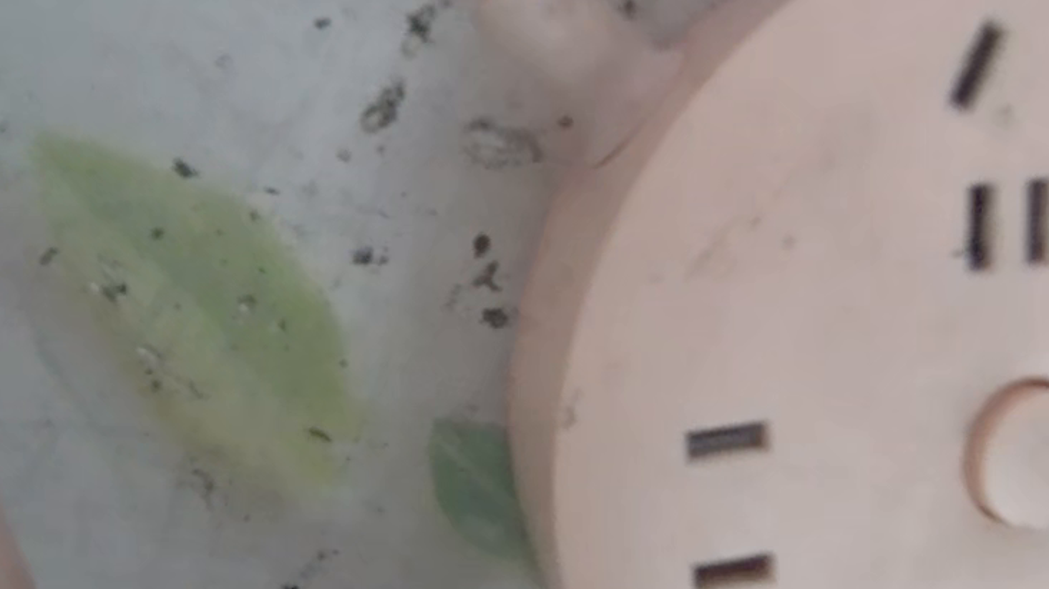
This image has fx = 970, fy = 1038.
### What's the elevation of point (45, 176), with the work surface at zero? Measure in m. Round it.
0.00 m

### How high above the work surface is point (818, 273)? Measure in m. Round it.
0.03 m

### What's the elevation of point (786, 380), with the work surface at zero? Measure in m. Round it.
0.03 m

